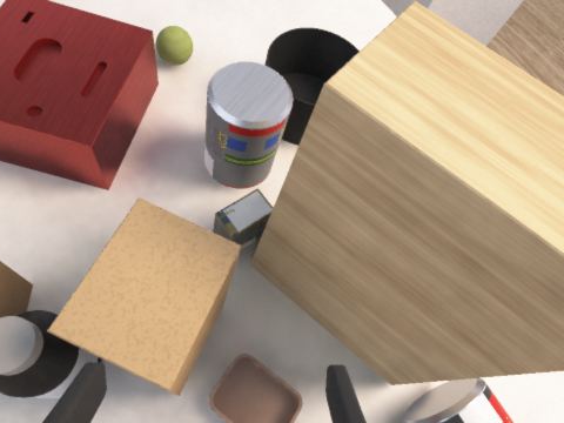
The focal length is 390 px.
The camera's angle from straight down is 28°.
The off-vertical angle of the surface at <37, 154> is 0°.
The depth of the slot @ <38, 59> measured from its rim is 0.6 centimeters.
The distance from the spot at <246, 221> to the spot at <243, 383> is 13.7 centimeters.
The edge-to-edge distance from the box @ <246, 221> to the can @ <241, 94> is 3.0 centimeters.
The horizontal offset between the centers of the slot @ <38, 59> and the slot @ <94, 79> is 5.3 centimeters.
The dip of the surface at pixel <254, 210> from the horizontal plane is 0°.
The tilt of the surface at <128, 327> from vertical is 90°.
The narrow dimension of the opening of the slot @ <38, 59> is 2.7 centimeters.
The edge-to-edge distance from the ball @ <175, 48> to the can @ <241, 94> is 10.1 centimeters.
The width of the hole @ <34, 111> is 1.2 centimeters.
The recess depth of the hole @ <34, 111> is 0.4 centimeters.
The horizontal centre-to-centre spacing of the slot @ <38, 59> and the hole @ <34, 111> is 5.8 centimeters.
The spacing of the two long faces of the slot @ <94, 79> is 0.8 centimeters.
